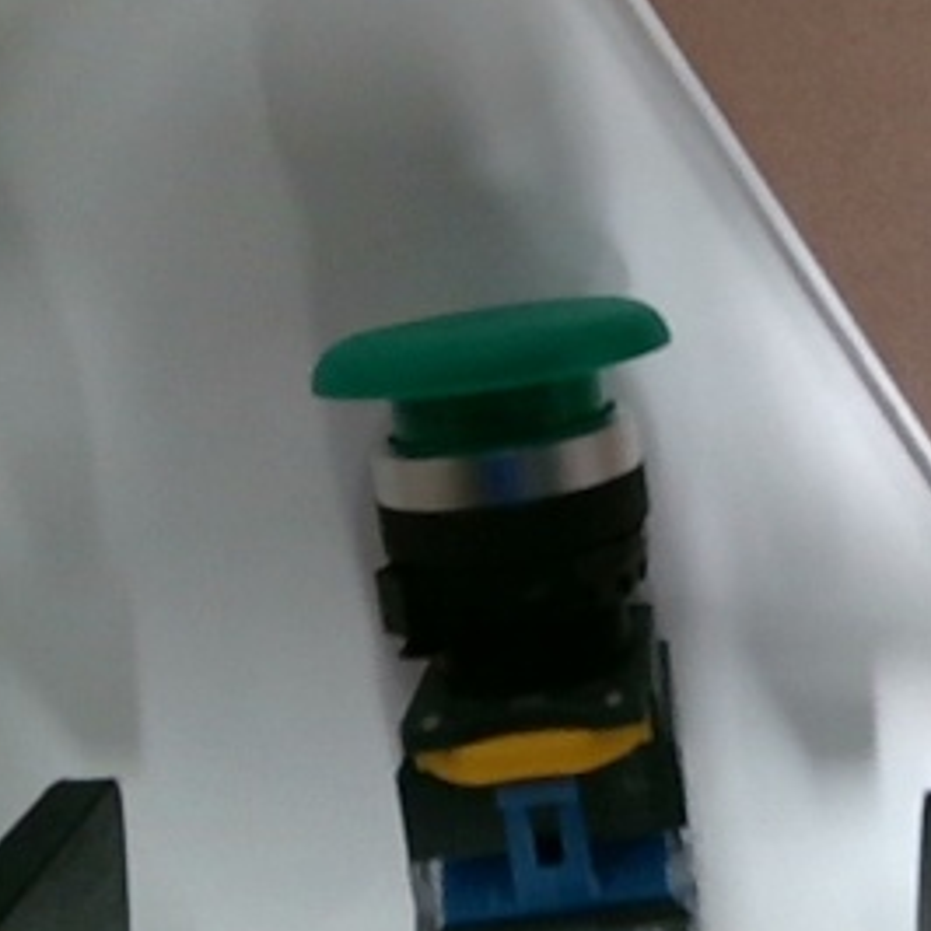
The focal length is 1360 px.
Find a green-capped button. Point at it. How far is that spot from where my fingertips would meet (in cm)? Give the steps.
Where the fingertips would meet: at (535, 824), depth ≈ 16.4 cm
Green-capped button: at (470, 379), depth ≈ 14.0 cm
Ahead = object depth - fingertip depth = 14.0 - 16.4 = -2.4 cm
Right of the fingertips ≈ -0.5 cm
Down from the fingertips ≈ -5.5 cm
Distance = √(ahead² + right² + down²) = √((-2.4)² + (-0.5)² + (-5.5)²) = 6.0 cm
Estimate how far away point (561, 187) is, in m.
0.16
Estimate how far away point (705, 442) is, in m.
0.17
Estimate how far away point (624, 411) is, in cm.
15.1
